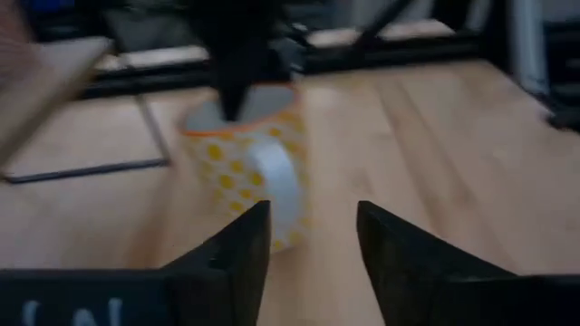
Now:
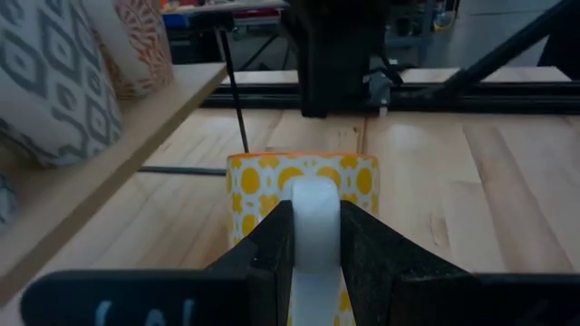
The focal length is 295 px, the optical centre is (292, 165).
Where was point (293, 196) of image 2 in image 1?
moved
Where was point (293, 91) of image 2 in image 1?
[198, 68]
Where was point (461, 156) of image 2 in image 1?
[373, 110]
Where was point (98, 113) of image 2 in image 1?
out of view
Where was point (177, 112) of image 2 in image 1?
[48, 101]
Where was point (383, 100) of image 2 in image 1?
[298, 67]
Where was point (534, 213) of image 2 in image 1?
[437, 152]
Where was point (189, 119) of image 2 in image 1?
[83, 112]
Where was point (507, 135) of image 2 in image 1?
[408, 86]
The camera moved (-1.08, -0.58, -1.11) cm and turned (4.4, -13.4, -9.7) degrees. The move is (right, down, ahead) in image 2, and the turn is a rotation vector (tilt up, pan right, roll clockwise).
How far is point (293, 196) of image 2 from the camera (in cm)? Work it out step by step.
Match in image 1: it moved, so can't triangulate
Estimated depth ≈ 10.1 cm
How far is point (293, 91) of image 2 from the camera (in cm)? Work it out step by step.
Match in image 1: (198, 68)
Lens distortion: small
Without the rotation = (198, 68) rotated by (-4.4, 13.4, 9.7) degrees = (285, 88)
Shift in x = 285 - 293 = -8 px, too small to triangulate
Estimated depth ≈ 56.3 cm
